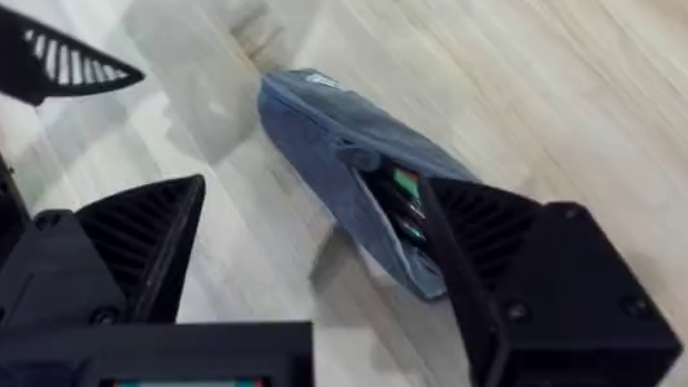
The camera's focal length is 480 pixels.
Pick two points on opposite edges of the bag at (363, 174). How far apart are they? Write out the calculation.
True size: about 9.0 cm
Endpoints: (330, 209), (409, 128)
Size in the image = sqrt((409 - 330)^2 + (209 - 128)^2) = 113 px
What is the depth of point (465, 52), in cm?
41.8
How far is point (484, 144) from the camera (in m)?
0.400
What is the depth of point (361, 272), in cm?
40.7
